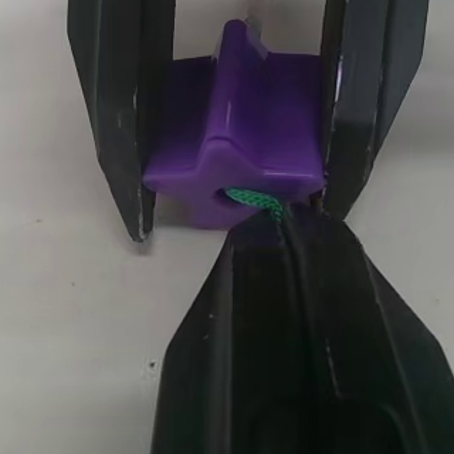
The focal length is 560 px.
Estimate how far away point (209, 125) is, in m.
0.09
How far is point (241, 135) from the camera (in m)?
0.09
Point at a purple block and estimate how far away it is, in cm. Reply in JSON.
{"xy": [239, 126], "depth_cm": 9.3}
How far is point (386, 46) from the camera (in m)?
0.09
